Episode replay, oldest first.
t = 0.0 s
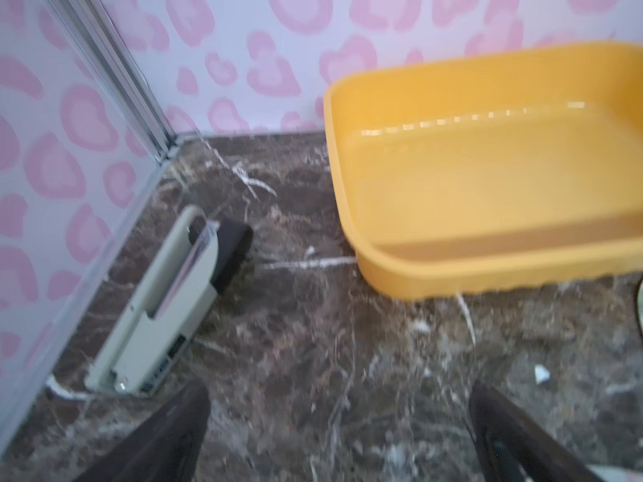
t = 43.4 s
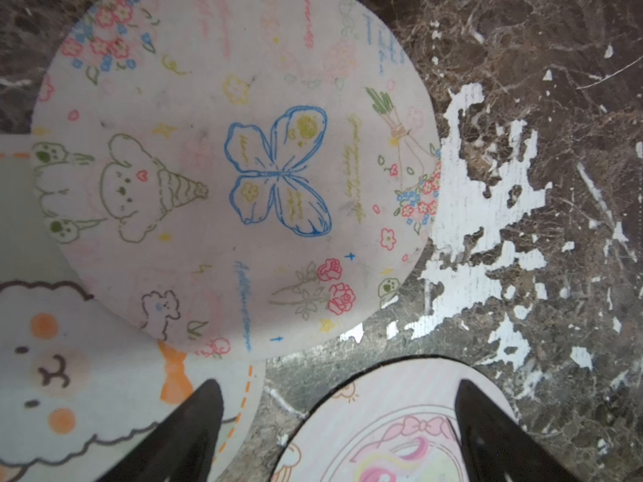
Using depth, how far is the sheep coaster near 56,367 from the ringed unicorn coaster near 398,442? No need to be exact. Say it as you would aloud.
eighteen centimetres
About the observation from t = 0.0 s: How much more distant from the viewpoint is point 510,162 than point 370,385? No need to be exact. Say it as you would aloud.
nine centimetres
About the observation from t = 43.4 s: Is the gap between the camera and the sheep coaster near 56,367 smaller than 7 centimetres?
no
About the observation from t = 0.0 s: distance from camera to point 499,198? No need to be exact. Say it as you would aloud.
twenty-five centimetres
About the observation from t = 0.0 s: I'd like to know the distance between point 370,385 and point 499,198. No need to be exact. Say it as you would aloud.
twenty centimetres
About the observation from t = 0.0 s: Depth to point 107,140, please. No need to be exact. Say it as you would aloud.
thirty-six centimetres
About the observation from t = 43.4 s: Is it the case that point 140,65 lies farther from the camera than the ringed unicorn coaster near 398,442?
no
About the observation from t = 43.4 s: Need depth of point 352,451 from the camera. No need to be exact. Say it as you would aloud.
sixteen centimetres
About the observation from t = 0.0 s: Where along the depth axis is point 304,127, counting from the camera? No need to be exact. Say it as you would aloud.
forty-one centimetres
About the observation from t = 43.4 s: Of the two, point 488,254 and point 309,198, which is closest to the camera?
point 309,198
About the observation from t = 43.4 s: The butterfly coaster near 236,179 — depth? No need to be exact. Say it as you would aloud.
thirteen centimetres
